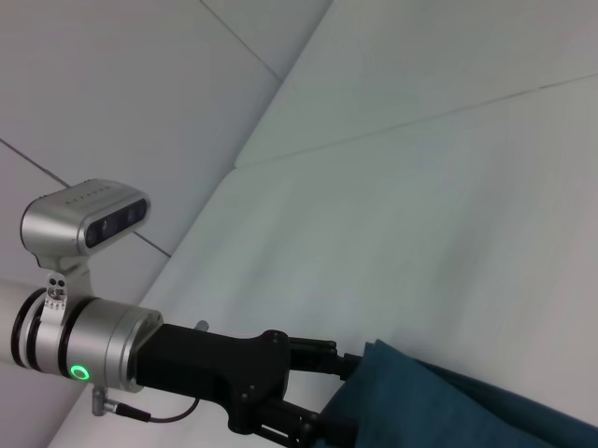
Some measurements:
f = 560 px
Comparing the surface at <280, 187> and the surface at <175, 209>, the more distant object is the surface at <175, 209>.
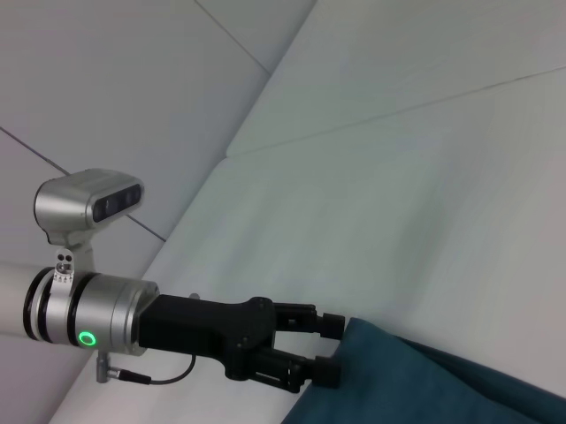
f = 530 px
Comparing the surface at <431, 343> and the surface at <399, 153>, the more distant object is the surface at <399, 153>.
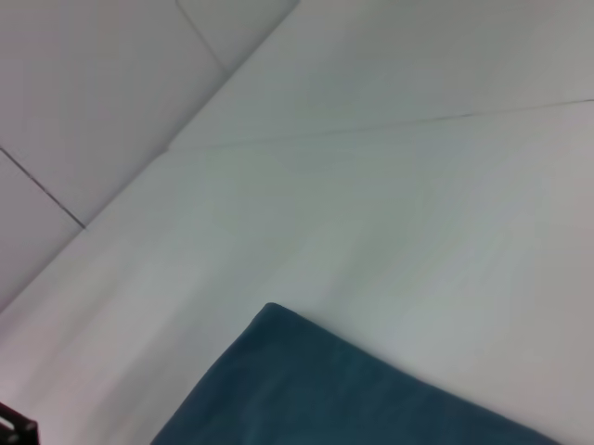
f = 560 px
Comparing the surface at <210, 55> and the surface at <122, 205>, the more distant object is the surface at <210, 55>.
